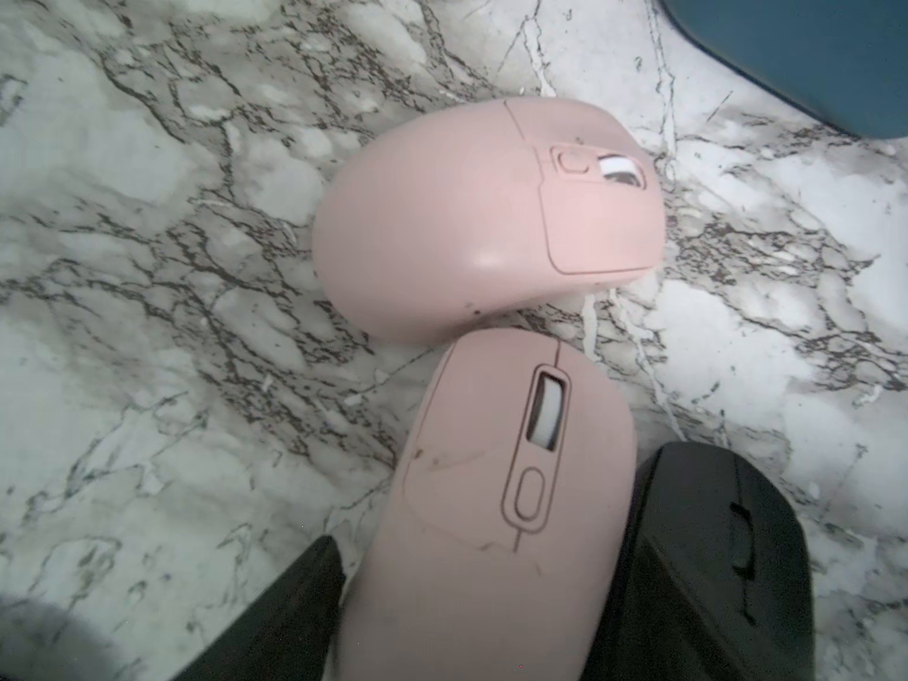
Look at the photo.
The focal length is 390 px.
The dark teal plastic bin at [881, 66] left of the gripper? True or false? False
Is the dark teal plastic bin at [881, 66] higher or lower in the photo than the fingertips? Higher.
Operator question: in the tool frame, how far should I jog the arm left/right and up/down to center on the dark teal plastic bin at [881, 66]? Right by 14 cm / up by 11 cm.
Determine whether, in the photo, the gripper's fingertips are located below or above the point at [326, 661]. Above.
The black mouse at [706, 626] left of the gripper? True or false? False
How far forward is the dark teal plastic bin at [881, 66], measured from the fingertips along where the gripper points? About 11 cm.
